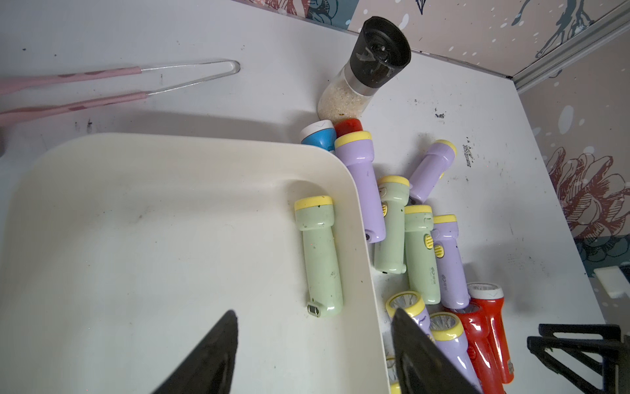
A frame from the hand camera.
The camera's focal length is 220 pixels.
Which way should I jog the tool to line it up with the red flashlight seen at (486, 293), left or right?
To line up with the red flashlight seen at (486, 293), the gripper must shift right.

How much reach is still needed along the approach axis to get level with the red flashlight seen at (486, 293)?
Along the tool axis, the red flashlight seen at (486, 293) sits beyond the tool tip by 15.3 centimeters.

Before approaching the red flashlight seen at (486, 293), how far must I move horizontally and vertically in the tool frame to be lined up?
To center the red flashlight seen at (486, 293) on the tool axis, the gripper moves 24.3 centimeters right and 16.9 centimeters down.

